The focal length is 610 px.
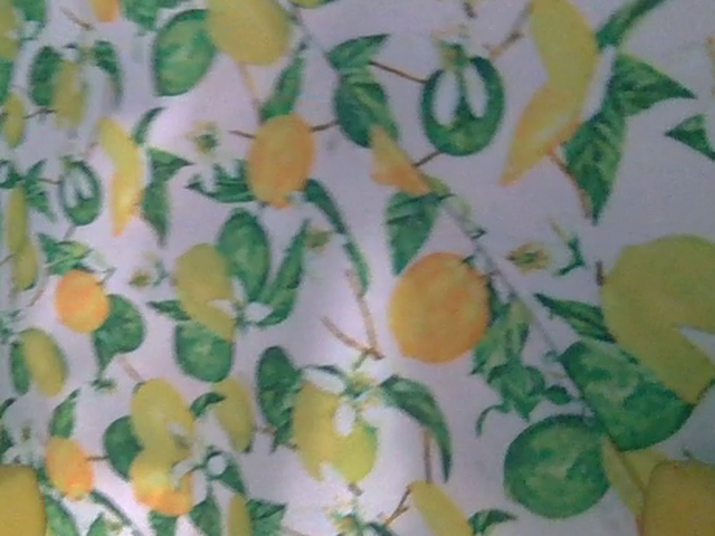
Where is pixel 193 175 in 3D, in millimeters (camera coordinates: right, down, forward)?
(-47, -26, 170)

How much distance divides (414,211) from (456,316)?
25 mm

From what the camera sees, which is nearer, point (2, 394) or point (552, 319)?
point (552, 319)

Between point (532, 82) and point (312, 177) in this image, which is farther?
point (312, 177)

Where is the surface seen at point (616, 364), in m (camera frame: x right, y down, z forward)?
(0.049, 0.018, 0.116)

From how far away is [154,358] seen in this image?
0.189 metres

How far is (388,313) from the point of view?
0.465 feet

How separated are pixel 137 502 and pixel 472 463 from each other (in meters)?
0.127

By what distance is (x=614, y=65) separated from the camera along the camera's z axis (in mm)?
110

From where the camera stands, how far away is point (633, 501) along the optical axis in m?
0.119

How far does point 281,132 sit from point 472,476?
93 mm

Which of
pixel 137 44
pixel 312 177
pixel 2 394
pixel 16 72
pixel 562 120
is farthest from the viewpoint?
pixel 2 394

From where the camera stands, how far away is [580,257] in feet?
0.390

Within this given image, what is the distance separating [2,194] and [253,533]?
15.8 cm

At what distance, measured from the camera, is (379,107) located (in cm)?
13.6

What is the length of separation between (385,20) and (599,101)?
4.9 centimetres

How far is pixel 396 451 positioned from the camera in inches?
5.73

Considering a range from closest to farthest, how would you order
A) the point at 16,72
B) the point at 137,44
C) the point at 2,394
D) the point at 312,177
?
the point at 312,177 → the point at 137,44 → the point at 16,72 → the point at 2,394

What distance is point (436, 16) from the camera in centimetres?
12.7

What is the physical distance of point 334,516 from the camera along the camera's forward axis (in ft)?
0.518

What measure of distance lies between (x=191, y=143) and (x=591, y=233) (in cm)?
10.9

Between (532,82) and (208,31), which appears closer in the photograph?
(532,82)

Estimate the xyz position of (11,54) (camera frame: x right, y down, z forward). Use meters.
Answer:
(-0.123, -0.076, 0.210)
